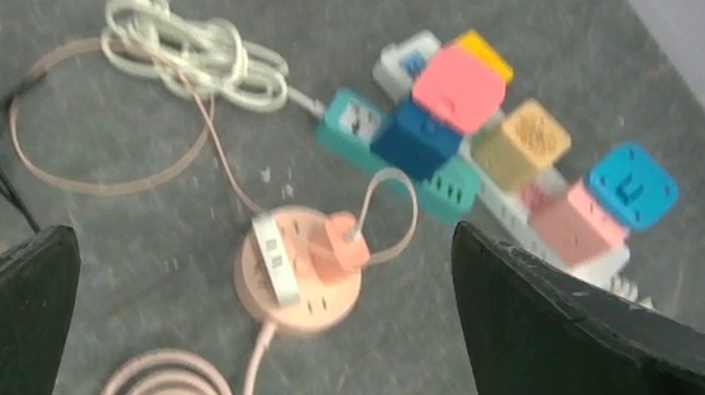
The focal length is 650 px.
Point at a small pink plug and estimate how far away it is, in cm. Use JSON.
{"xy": [341, 241], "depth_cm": 49.0}
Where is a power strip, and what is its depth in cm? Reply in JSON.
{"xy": [355, 117], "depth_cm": 60.5}
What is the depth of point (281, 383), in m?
0.499
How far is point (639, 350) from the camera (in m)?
0.076
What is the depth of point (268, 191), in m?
0.577
